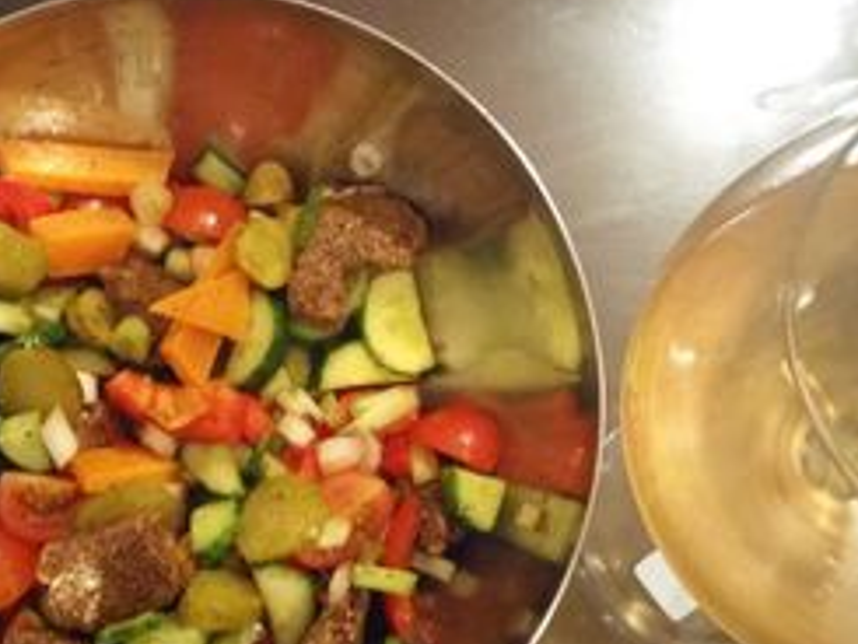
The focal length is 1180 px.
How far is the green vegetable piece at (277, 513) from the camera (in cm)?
28.9
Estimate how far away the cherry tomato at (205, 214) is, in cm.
31.7
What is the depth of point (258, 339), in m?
0.308
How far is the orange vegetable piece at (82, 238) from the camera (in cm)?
31.1
